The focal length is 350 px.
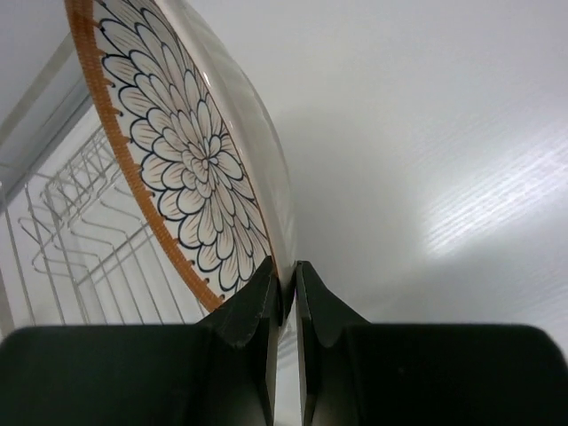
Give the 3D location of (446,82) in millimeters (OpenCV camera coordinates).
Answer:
(136, -118, 301)

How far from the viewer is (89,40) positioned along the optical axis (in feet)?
0.588

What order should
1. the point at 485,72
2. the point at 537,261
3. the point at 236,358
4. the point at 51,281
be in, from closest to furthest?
the point at 236,358 → the point at 537,261 → the point at 485,72 → the point at 51,281

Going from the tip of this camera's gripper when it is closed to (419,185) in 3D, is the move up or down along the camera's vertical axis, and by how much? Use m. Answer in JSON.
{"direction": "up", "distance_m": 0.049}

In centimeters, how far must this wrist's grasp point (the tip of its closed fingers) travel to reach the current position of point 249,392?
8.6

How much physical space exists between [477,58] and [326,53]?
0.141 m

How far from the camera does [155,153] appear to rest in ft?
0.713

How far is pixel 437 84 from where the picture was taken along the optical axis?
0.998 ft

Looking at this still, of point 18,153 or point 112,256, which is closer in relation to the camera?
point 112,256

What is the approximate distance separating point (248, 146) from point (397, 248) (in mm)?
238

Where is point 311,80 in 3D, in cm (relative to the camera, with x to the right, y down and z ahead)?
(2.2, -14.2, 36.1)

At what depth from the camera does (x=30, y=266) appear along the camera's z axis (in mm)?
572

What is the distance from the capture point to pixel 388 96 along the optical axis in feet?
1.061

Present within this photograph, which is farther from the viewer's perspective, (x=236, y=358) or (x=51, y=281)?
(x=51, y=281)

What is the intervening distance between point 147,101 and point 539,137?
0.283m

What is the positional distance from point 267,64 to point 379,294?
0.272 m

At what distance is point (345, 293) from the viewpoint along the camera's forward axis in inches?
12.85

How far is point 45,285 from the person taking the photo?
0.550m

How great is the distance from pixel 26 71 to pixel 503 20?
606mm

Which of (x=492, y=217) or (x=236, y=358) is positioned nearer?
(x=236, y=358)

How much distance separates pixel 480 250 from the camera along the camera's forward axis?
0.280 metres

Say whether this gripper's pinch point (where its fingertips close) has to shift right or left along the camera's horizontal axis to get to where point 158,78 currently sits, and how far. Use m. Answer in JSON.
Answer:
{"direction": "left", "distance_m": 0.066}

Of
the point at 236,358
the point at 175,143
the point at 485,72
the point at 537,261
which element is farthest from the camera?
the point at 485,72

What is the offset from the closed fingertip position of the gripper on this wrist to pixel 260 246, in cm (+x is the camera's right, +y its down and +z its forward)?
(-1.2, -0.7, 3.0)

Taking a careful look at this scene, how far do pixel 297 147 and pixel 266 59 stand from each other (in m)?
0.112

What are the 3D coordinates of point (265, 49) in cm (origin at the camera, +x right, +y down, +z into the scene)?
(-2.8, -18.9, 39.0)

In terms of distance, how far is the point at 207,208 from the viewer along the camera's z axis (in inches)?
8.13
